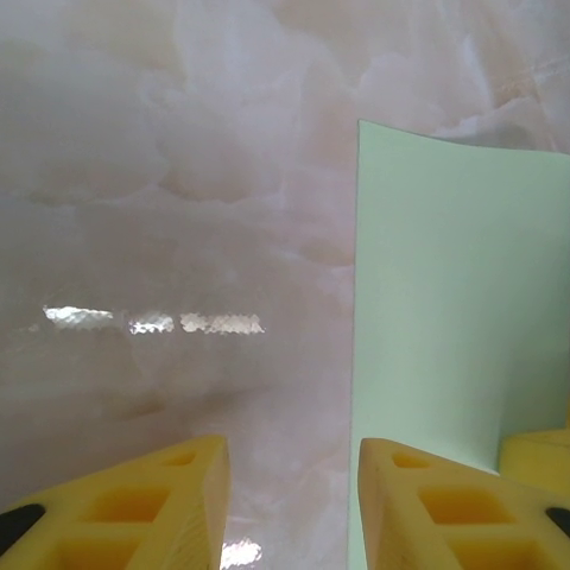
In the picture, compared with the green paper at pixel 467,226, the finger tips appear lower.
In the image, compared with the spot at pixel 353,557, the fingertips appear higher.
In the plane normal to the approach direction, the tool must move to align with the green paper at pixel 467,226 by 56 mm right and 23 mm up.
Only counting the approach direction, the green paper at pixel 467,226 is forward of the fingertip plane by 77 mm.
